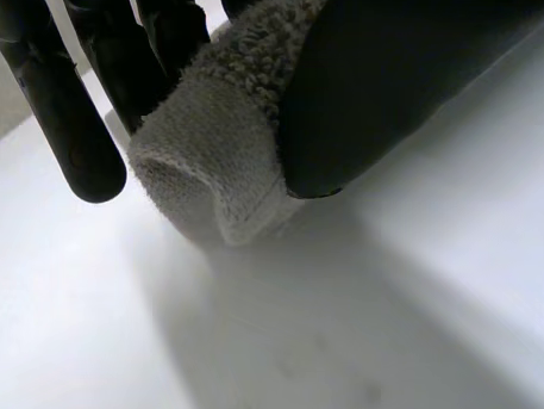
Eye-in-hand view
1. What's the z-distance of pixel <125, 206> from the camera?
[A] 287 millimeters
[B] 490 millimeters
A
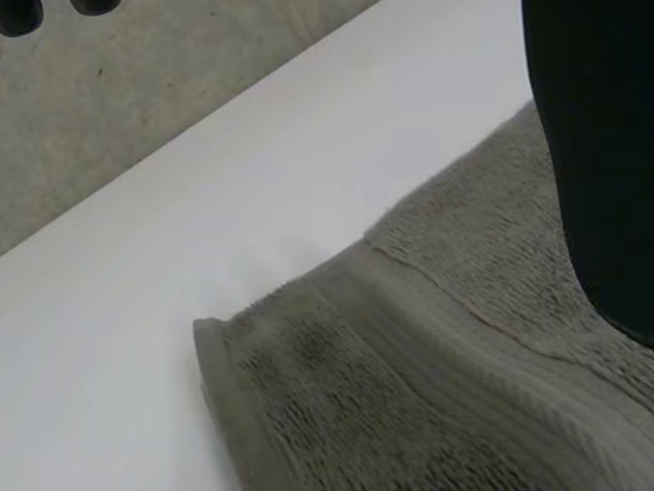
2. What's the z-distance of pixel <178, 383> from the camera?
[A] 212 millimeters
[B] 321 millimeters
B
